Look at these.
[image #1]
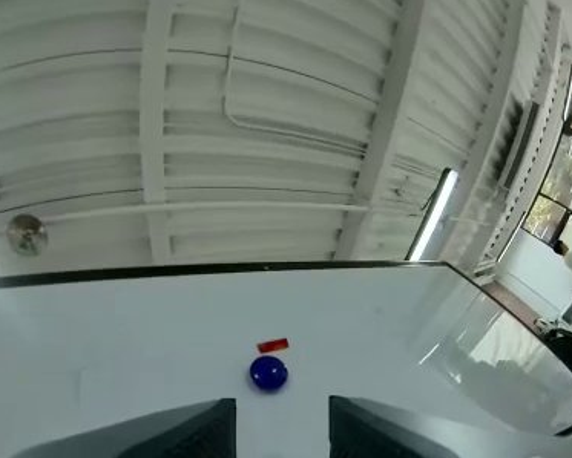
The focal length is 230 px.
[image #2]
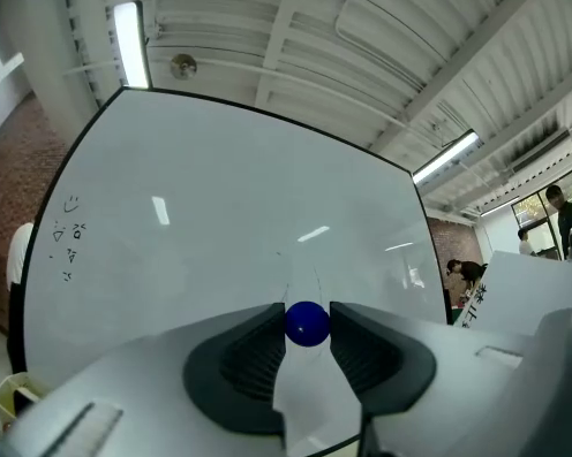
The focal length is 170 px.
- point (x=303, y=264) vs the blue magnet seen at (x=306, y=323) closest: The blue magnet seen at (x=306, y=323)
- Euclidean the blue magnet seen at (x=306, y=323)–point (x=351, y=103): 195.7 centimeters
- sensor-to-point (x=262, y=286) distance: 30.5 centimeters
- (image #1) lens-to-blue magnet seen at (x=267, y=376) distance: 13.8 centimeters
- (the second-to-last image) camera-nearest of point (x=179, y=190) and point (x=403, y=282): Point (x=403, y=282)
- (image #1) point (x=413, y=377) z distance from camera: 17.1 centimeters
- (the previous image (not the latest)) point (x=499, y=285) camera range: 437.9 centimeters
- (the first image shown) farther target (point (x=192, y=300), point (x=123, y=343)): Point (x=192, y=300)
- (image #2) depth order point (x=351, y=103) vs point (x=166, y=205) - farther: Point (x=351, y=103)
